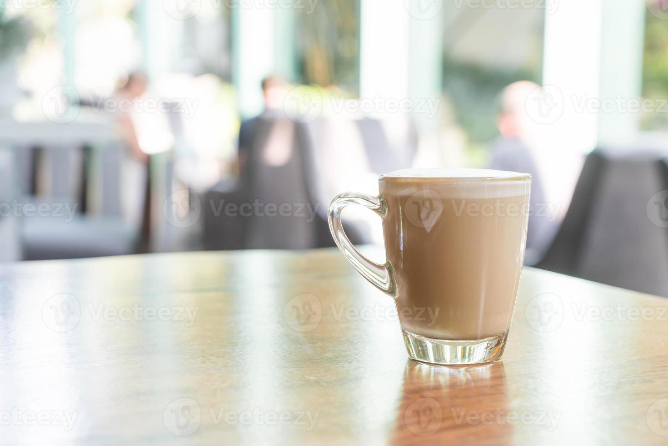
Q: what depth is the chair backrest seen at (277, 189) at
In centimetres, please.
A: 470.7 cm.
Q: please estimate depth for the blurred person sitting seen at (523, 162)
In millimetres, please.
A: 4303 mm.
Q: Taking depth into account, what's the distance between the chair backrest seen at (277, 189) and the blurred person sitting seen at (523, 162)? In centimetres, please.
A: 111.8 cm.
